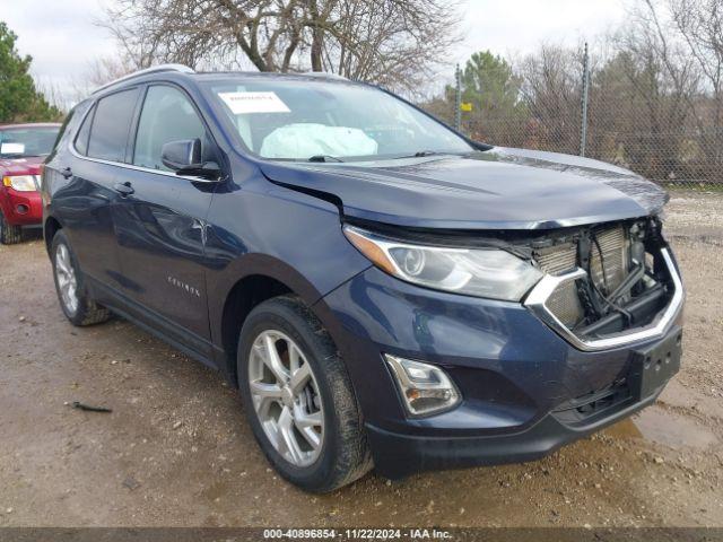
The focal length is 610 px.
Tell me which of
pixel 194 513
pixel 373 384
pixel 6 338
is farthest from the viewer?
pixel 6 338

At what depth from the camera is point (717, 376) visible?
343cm

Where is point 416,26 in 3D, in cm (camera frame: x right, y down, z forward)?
(126, -563, 1395)

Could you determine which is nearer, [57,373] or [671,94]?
[57,373]

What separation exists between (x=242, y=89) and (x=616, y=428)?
252 cm

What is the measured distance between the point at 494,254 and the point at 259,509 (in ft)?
4.56

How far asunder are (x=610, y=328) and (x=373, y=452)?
96 cm

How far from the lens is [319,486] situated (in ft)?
7.81

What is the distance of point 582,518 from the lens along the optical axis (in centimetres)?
231

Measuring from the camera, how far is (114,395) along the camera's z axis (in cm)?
351

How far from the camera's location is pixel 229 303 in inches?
106

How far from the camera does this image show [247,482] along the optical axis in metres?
2.62

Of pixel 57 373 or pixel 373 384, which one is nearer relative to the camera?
pixel 373 384

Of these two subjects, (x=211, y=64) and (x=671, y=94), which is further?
(x=211, y=64)

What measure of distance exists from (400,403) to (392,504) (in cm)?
65

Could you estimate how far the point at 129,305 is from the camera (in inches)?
144

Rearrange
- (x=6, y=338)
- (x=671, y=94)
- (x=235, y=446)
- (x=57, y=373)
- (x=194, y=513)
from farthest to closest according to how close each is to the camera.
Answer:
(x=671, y=94) > (x=6, y=338) > (x=57, y=373) > (x=235, y=446) > (x=194, y=513)

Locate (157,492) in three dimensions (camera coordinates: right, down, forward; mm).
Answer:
(-864, 941, 2568)

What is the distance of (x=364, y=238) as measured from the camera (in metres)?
2.08

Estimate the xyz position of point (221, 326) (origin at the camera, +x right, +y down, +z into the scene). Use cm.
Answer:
(-63, 25, 276)

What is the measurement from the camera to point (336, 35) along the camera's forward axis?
1395 cm

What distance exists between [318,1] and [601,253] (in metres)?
13.3

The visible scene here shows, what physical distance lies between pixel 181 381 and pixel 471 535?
6.88 ft
